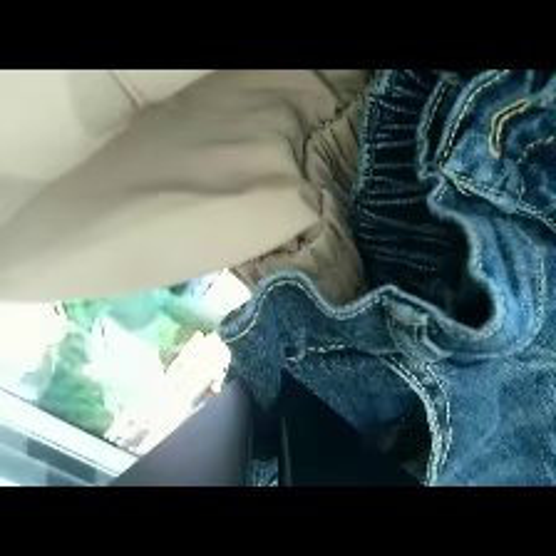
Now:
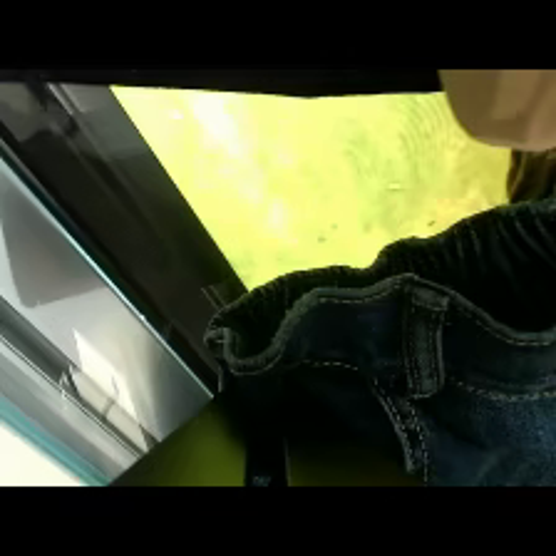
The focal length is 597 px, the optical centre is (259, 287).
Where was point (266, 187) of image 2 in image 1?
[57, 343]
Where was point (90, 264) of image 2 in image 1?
out of view
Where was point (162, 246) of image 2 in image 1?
out of view
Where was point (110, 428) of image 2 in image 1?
out of view
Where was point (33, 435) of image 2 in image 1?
out of view
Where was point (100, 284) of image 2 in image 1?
out of view
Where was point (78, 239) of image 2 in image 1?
out of view
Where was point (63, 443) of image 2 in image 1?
out of view
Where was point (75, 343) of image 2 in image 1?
out of view
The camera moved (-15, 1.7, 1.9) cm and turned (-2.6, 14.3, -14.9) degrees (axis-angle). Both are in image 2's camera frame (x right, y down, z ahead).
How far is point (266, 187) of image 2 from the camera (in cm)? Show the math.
Same point in image 1: (57, 343)
Lens distortion: small
With the camera's turn undone = (57, 343) rotated by (2.6, -14.3, 14.9) degrees = (-132, 240)
Disparity in x = -132 - 266 = -398 px
Pixels from centre = -132 - 259 = -391 px
Depth = (focal length * move right - pixels from centre * move ahead) / disparity = (597 * (-15) - (-391) * 1.9) / (-398) = (-8955 - (-742.9)) / (-398) = -8212.1 / (-398) = 20.6 cm
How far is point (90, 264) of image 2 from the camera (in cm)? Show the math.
Same point in image 1: out of view, so can't triangulate
Estimated depth: about 18.6 cm
